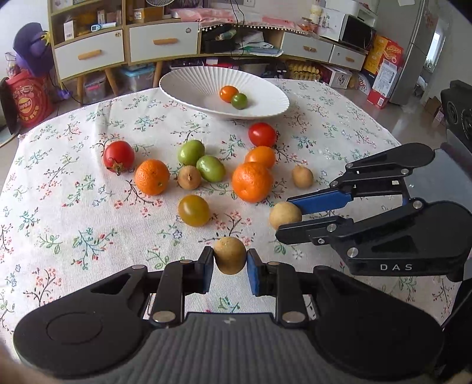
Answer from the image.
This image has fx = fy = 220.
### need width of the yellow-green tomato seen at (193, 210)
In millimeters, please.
Approx. 32 millimeters

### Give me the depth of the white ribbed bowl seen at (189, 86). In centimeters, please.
Approx. 33.6 centimeters

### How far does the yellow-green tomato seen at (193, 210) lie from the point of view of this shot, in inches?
Approx. 7.6 inches

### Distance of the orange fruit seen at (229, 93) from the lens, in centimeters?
Approx. 33.1 centimeters

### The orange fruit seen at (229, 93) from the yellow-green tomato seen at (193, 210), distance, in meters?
Approx. 0.235 meters

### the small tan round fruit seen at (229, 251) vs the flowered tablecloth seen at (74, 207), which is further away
The flowered tablecloth

